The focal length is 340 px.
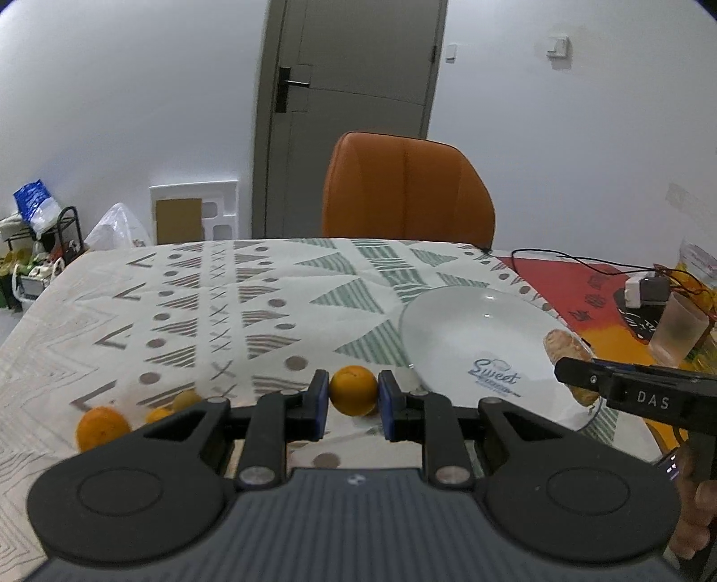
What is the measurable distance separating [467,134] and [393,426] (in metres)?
1.537

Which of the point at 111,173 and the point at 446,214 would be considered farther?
the point at 111,173

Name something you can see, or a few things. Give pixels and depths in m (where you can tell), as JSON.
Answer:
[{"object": "white plate", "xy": [471, 331], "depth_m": 0.341}, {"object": "orange chair", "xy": [408, 188], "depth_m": 0.800}, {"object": "plastic cup", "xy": [679, 329]}, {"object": "white adapter", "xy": [645, 291]}]

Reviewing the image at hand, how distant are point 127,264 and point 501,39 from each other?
148.6cm

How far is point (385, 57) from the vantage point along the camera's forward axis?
1.346 metres

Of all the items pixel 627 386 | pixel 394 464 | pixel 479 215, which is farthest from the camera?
pixel 479 215

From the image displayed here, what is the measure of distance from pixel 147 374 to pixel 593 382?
32.7 cm

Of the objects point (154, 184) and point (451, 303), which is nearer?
point (451, 303)

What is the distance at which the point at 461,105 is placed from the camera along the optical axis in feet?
4.313

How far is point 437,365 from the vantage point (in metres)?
0.293

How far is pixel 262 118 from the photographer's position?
137.3cm

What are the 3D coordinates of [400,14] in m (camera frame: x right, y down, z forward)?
(0.226, -1.448, 1.224)

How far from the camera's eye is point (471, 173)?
80.6cm

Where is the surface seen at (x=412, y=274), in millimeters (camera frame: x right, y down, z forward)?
(76, -33, 443)

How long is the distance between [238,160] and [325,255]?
1273mm

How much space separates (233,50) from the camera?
44.94 inches

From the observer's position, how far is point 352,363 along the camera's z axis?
288 mm

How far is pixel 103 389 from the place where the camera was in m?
0.207
